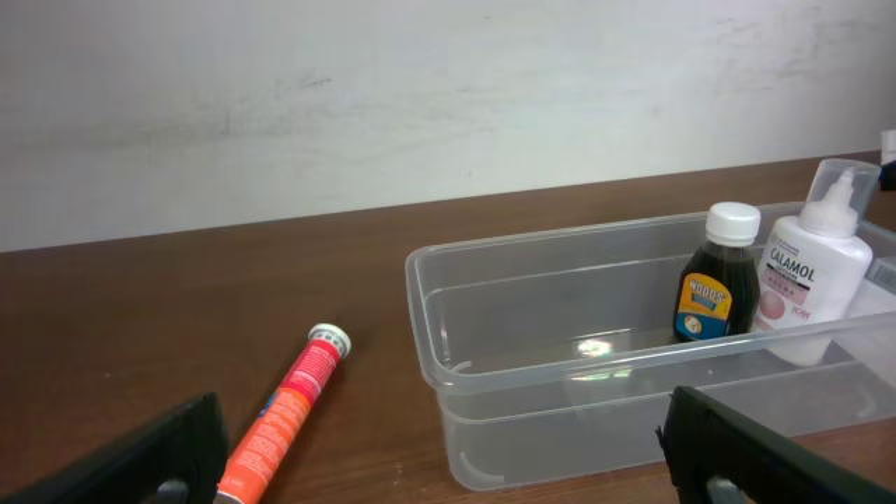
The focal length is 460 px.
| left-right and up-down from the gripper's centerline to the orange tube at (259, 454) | left: 11.1 cm / down: 14.9 cm |
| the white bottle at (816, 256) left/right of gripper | right |
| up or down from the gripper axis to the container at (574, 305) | down |
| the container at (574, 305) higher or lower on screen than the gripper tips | higher |
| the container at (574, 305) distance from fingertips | 27.7 cm |
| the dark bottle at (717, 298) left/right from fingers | right: 18.9 cm |
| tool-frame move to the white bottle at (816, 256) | right: 24.4 cm / down: 6.1 cm / forward: 19.7 cm |
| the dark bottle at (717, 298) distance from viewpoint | 31.8 cm |
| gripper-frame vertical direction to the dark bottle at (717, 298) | down |
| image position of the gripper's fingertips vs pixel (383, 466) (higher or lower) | higher |
